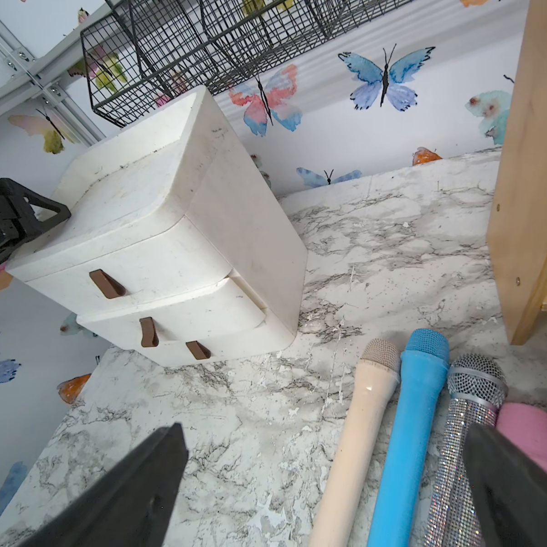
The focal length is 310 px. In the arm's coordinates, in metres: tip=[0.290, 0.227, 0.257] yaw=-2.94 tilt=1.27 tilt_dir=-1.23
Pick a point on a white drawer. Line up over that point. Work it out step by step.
White drawer: pixel (174, 263)
Spot straight below the gripper: (429, 536)
Gap right in the image ≈ -0.179 m
Gap up in the image ≈ 0.193 m
Image right, in the arm's axes = (cos(yaw), sin(yaw)) = (cos(-2.94), sin(-2.94)) = (-0.980, -0.200)
Image up, in the arm's axes = (-sin(yaw), cos(yaw)) = (0.200, -0.980)
Move = gap right * image right + gap up * image up = -0.179 * (-0.980, -0.200) + 0.193 * (0.200, -0.980) = (0.214, -0.153) m
New position = tip + move = (0.290, 0.227) + (0.214, -0.153) = (0.504, 0.074) m
Length of the move = sqrt(0.214^2 + (-0.153)^2) = 0.263 m
Lined up already (within 0.02 m)? 0.263 >= 0.02, so no
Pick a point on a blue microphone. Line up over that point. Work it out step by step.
Blue microphone: pixel (427, 352)
Spot straight below the gripper: (429, 536)
Gap right in the image ≈ 0.034 m
Gap up in the image ≈ 0.134 m
Image right, in the arm's axes = (cos(yaw), sin(yaw)) = (cos(-2.94), sin(-2.94)) = (-0.980, -0.200)
Image up, in the arm's axes = (-sin(yaw), cos(yaw)) = (0.200, -0.980)
Move = gap right * image right + gap up * image up = 0.034 * (-0.980, -0.200) + 0.134 * (0.200, -0.980) = (-0.007, -0.138) m
New position = tip + move = (0.290, 0.227) + (-0.007, -0.138) = (0.283, 0.089) m
Length of the move = sqrt((-0.007)^2 + (-0.138)^2) = 0.138 m
Lined up already (within 0.02 m)? 0.138 >= 0.02, so no
